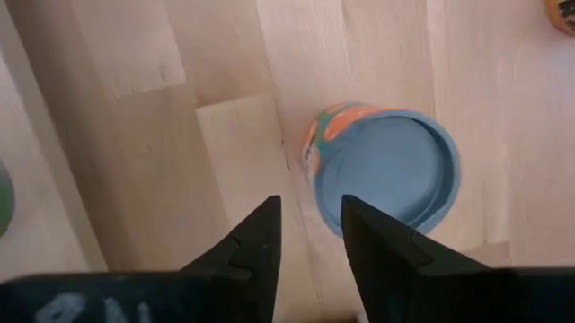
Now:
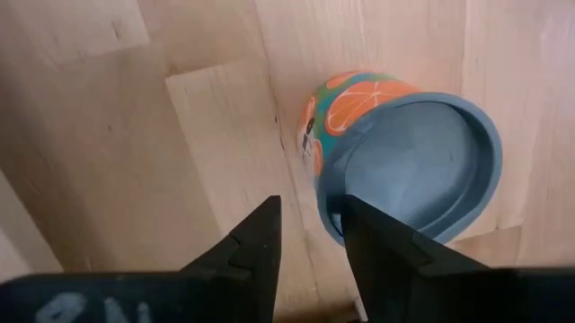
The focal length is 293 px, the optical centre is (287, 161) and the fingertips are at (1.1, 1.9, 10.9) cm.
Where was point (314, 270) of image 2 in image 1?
[318, 282]
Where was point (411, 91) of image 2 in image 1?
[385, 109]
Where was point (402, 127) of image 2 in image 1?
[378, 139]
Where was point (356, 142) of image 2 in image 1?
[345, 146]
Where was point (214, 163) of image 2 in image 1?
[231, 179]
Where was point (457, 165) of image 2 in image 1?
[427, 174]
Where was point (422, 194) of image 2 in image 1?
[401, 199]
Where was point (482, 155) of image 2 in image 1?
[446, 165]
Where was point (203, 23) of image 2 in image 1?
[226, 67]
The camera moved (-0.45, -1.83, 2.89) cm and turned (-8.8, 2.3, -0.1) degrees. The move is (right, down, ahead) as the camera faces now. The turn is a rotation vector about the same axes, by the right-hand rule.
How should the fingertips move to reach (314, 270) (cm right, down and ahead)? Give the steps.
Match in image 1: (318, 282)
Lens distortion: small
Corrected for the turn = (318, 282) rotated by (8.8, -2.3, 0.1) degrees = (305, 232)
Parallax in y = 232 - 270 = -38 px
Pixels from centre = 232 - 161 = 71 px
Depth = (focal length * move down - pixels from centre * move ahead) / parallax = (293 * (-1.83) - 71 * 2.89) / (-38) = (-536.19 - 205.19) / (-38) = -741.38 / (-38) = 19.5 cm
Right of the camera = (x - centre x) * depth / focal length = (314 - 287) * 19.5 / 293 = 1.8 cm
Down from the camera = (y - centre y) * depth / focal length = (270 - 161) * 19.5 / 293 = 7.3 cm
Offset = (right, down, depth) - fingertips = (1.8, 7.3, 19.5) - (1.1, 1.9, 10.9) = (0.7, 5.4, 8.6) cm
Would the fingertips close on that exact spot? no
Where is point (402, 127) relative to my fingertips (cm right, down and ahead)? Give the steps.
Match in image 1: (378, 139)
Lens distortion: small
Corrected for the turn = (378, 139) rotated by (8.8, -2.3, 0.1) degrees = (367, 94)
Parallax in x = 367 - 402 = -35 px
Pixels from centre = 367 - 287 = 80 px
Depth = (focal length * move right - pixels from centre * move ahead) / parallax = (293 * (-0.45) - 80 * 2.89) / (-35) = (-131.85 - 231.2) / (-35) = -363.05 / (-35) = 10.4 cm
Right of the camera = (x - centre x) * depth / focal length = (402 - 287) * 10.4 / 293 = 4.1 cm
Down from the camera = (y - centre y) * depth / focal length = (127 - 161) * 10.4 / 293 = -1.2 cm
Offset = (right, down, depth) - fingertips = (4.1, -1.2, 10.4) - (1.1, 1.9, 10.9) = (3.0, -3.1, -0.5) cm
Would the fingertips close on that exact spot? no
